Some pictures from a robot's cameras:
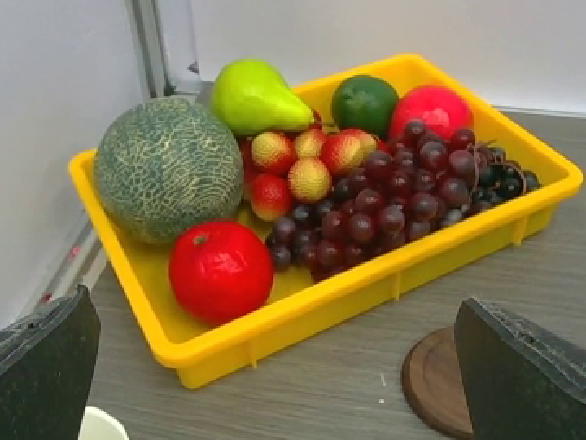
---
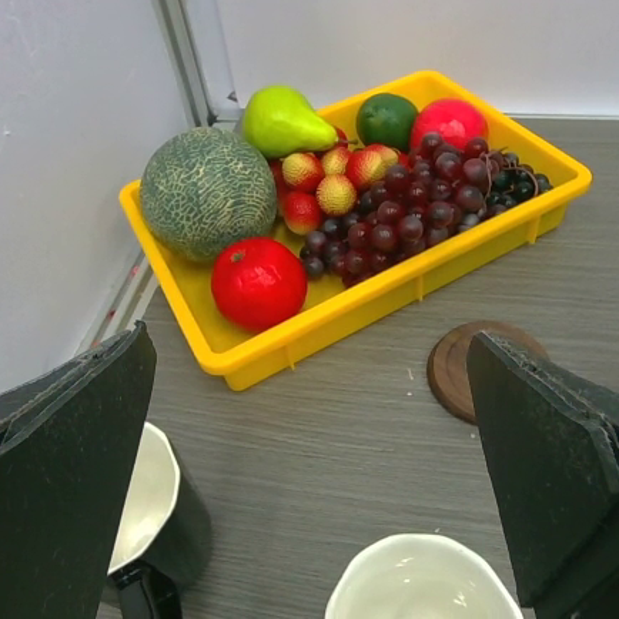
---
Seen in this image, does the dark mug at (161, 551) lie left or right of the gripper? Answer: left
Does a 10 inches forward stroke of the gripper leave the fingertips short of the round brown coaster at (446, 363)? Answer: no
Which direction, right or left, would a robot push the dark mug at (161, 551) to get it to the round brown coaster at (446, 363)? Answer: right
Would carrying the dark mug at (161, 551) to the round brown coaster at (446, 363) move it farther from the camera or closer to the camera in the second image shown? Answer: farther
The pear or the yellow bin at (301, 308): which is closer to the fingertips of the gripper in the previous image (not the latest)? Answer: the yellow bin
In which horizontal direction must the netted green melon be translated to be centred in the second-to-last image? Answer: right
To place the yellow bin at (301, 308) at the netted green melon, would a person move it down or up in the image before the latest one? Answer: up
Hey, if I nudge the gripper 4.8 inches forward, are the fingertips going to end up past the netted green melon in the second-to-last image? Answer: no
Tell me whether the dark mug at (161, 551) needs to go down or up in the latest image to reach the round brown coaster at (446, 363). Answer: up
